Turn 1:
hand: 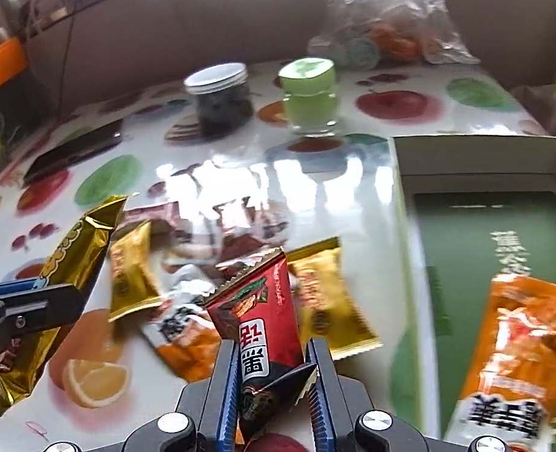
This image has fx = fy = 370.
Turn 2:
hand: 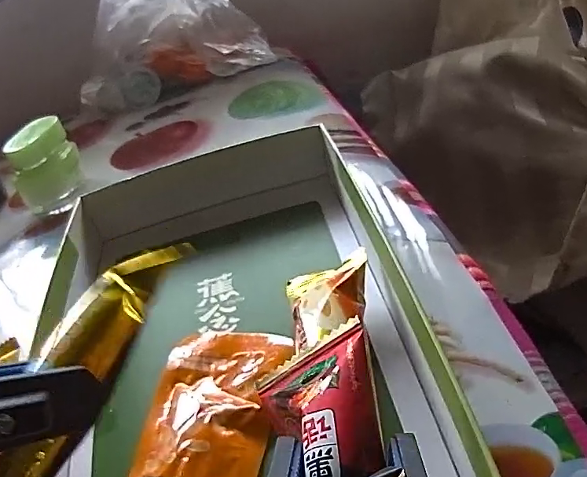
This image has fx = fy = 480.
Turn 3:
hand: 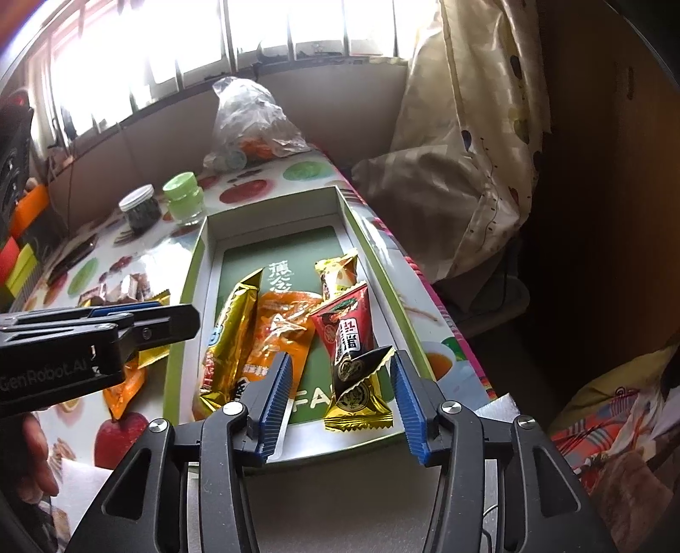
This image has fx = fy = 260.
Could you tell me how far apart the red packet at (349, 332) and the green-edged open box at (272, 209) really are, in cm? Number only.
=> 19.3
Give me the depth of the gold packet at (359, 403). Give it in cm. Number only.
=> 12.8
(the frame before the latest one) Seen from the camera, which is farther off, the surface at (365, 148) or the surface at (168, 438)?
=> surface at (365, 148)
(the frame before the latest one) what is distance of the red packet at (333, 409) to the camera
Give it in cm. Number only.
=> 11.0
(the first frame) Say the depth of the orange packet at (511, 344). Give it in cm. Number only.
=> 15.4
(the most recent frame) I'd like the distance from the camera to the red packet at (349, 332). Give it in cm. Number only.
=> 12.7
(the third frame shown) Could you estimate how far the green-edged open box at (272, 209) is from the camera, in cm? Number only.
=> 26.7
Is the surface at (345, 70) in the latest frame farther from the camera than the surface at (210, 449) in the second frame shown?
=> Yep.
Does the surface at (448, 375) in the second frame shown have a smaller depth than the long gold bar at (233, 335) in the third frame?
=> Yep.
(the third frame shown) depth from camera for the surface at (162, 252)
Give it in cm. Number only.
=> 28.7
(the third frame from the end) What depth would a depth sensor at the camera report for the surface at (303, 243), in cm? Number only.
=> 24.9
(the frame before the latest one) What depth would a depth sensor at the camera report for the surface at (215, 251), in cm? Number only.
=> 25.2
